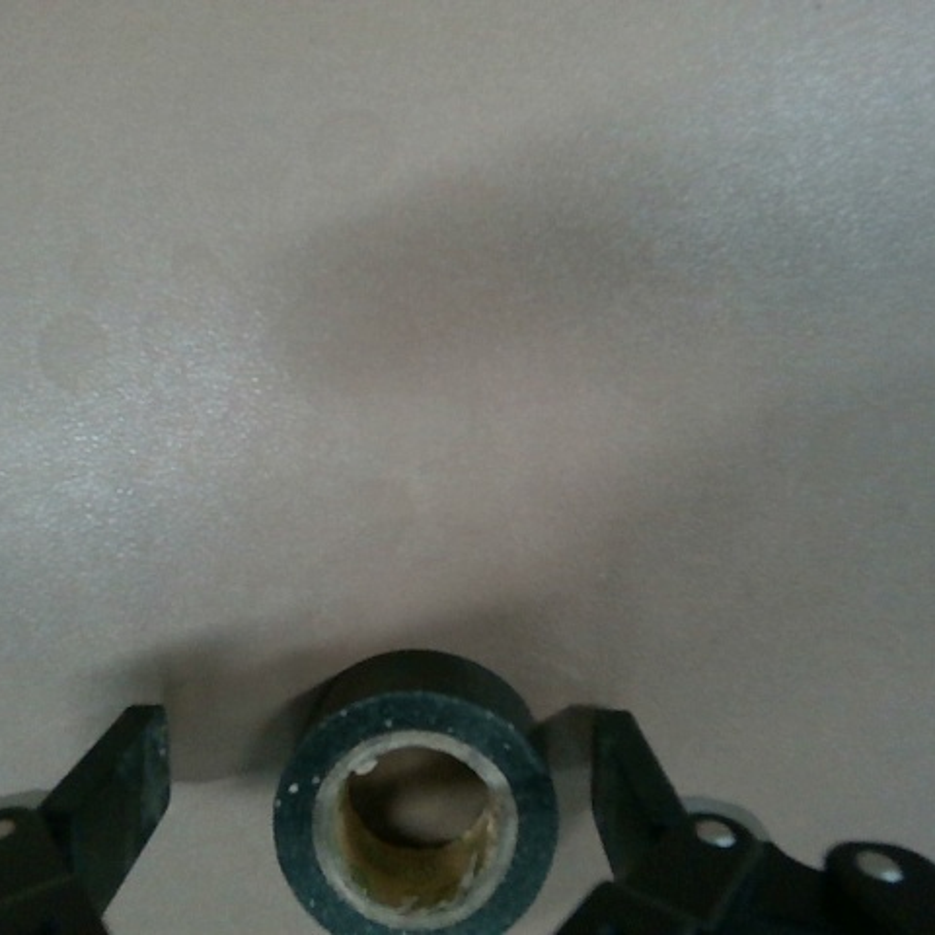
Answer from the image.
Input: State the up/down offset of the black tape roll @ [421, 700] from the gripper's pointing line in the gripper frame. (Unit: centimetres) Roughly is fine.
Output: Up: 3 cm
